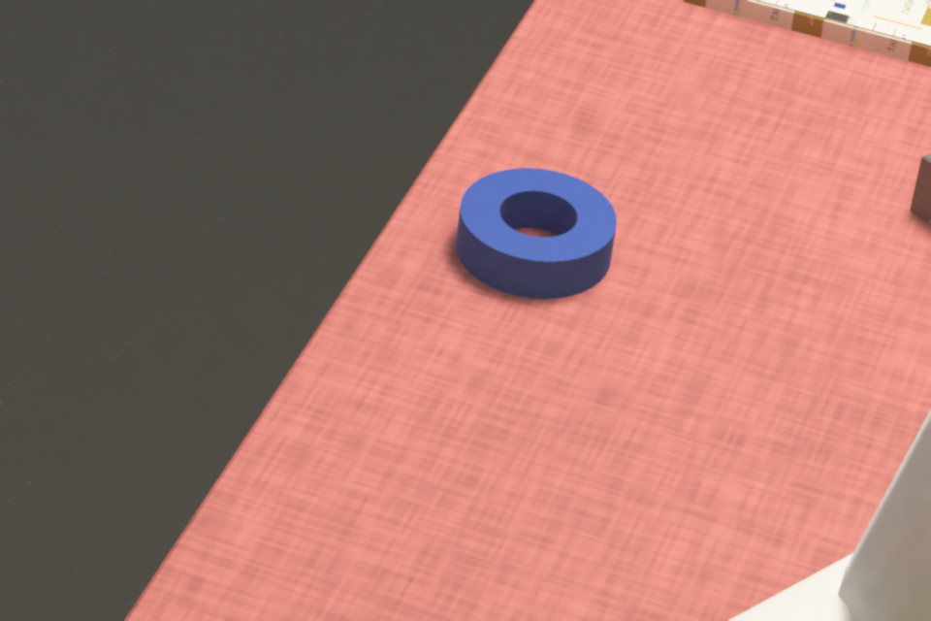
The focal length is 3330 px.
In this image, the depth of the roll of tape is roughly 4 ft.
